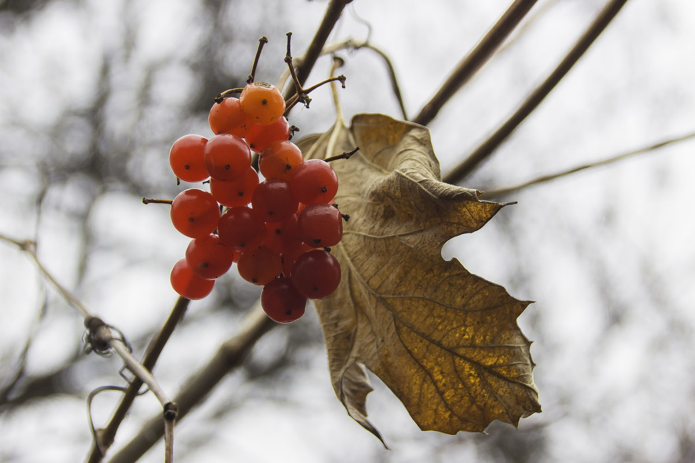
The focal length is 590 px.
distance camera to the glossy berry at x=209, y=257: 11.4 cm
distance camera to the viburnum berry at x=235, y=189: 11.4 cm
distance camera to the berry stem at x=257, y=59: 11.2 cm
distance camera to the red berry cluster: 11.0 cm
distance camera to point x=467, y=335: 10.9 cm
distance camera to point x=181, y=280: 12.1 cm
distance camera to point x=405, y=340: 11.6 cm
point x=255, y=221 distance to camera: 11.1 cm
